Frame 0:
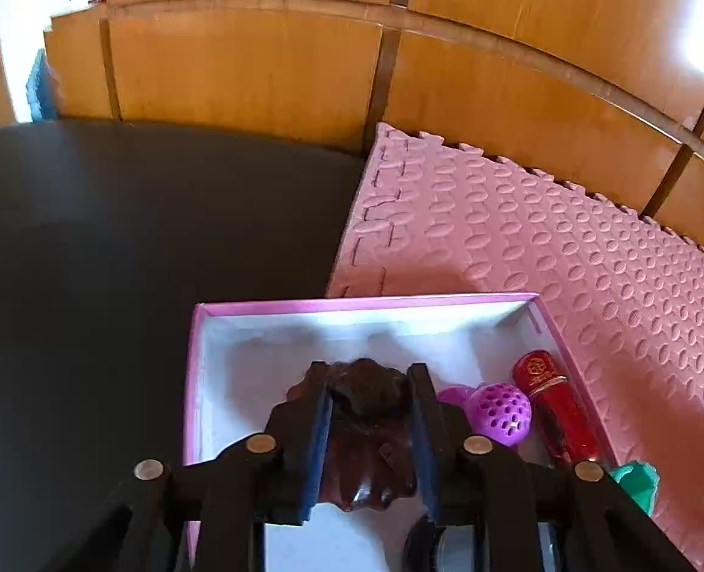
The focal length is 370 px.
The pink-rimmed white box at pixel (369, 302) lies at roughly 182 mm from the camera.
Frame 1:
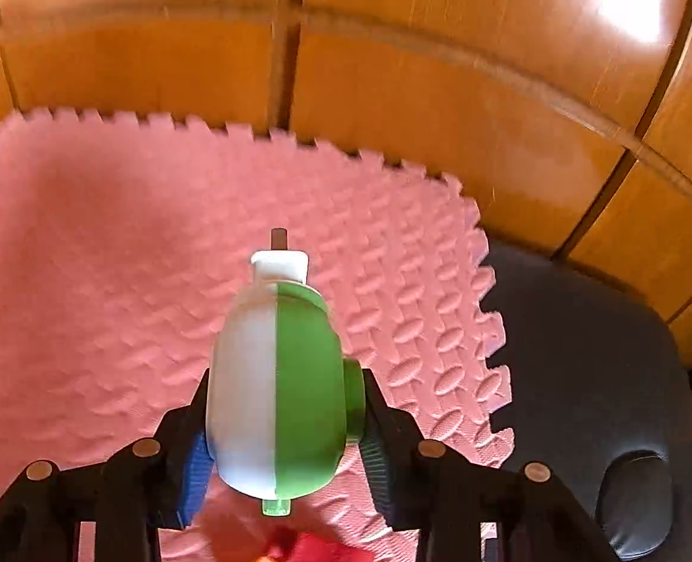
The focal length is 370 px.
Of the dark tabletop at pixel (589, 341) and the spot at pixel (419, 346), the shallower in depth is the spot at pixel (419, 346).
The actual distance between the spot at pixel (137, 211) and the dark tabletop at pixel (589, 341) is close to 443 mm.
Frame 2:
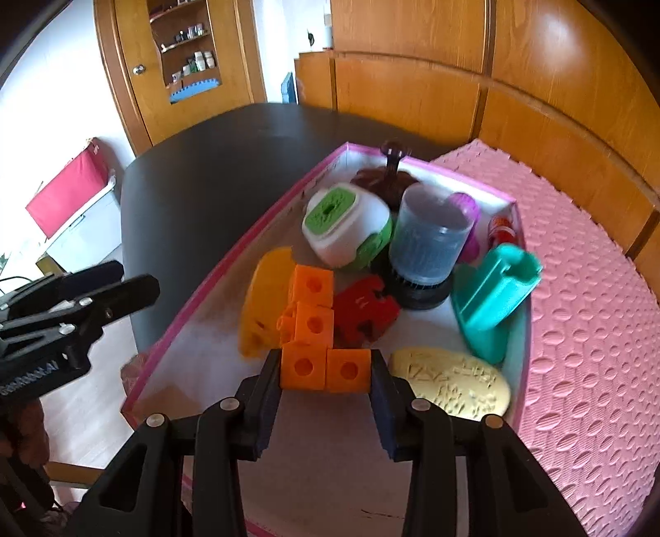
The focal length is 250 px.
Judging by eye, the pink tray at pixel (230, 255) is 155 mm from the camera.
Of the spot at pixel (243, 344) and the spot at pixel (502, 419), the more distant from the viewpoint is the spot at pixel (243, 344).
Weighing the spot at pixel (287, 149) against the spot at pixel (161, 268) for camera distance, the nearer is the spot at pixel (161, 268).
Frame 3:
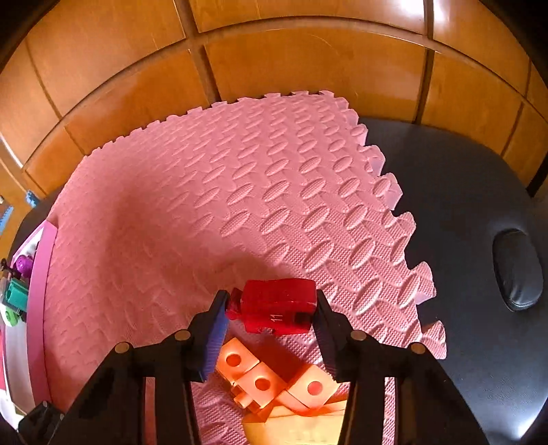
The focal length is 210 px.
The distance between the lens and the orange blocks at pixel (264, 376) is 91 mm.
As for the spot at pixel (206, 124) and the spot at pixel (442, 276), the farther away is the spot at pixel (206, 124).
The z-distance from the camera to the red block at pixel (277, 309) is 98 mm.
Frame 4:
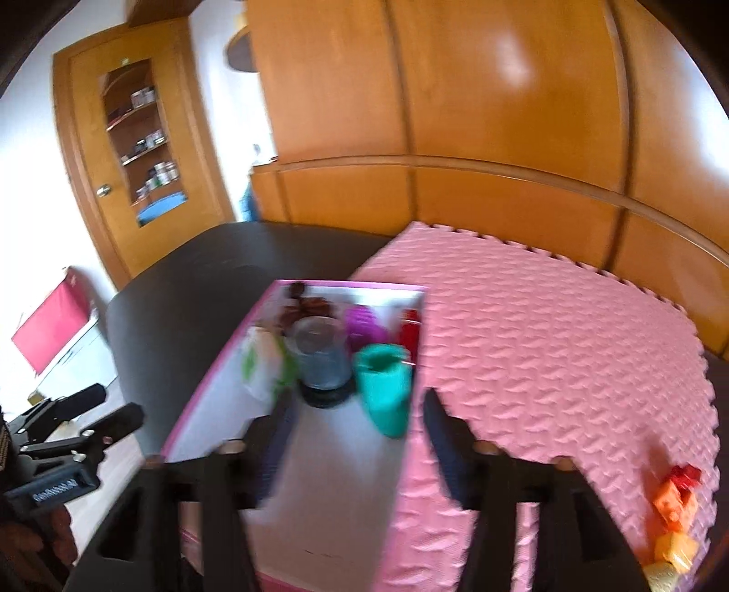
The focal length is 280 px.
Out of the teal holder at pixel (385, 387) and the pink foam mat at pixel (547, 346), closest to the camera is the teal holder.
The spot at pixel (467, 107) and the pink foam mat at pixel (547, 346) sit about 371 mm from each other.
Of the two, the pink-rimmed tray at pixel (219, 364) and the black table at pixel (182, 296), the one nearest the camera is the pink-rimmed tray.
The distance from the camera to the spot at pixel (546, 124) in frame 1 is 315 mm.
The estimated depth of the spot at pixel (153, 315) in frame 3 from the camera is 135 mm.
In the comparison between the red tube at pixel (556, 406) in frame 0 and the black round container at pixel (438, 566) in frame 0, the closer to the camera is the black round container.
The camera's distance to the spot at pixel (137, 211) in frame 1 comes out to 253 mm.
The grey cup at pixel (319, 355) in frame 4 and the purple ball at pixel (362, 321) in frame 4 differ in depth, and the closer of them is the grey cup.
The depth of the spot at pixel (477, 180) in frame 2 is 259 mm.
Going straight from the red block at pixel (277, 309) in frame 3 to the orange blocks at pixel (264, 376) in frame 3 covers 37 mm.
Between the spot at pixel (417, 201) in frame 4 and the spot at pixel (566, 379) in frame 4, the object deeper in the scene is the spot at pixel (417, 201) in frame 4.
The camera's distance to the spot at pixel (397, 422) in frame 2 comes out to 71 mm.
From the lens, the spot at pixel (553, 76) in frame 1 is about 276 mm away.
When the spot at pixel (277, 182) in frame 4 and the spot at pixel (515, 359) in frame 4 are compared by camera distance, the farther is the spot at pixel (277, 182) in frame 4.
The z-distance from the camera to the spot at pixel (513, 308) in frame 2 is 120 mm.
